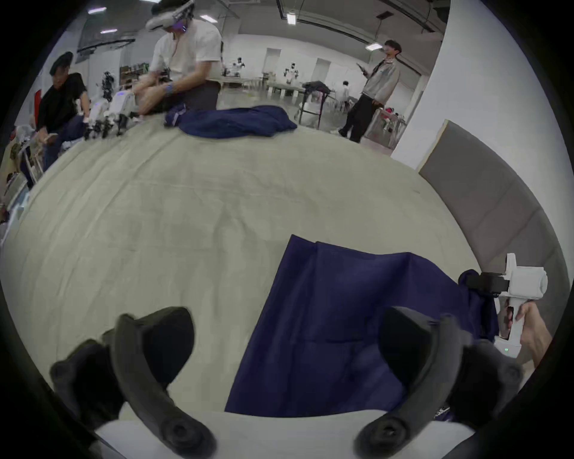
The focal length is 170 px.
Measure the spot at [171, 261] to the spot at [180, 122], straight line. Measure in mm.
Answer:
521 mm or so.
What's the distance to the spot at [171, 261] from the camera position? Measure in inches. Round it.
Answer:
The depth is 7 in.
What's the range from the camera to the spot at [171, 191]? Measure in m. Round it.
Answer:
0.24 m.
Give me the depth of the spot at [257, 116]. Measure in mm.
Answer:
That's 462 mm.
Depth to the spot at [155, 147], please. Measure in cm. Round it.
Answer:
32 cm or so.
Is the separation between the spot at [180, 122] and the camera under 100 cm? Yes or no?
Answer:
Yes.
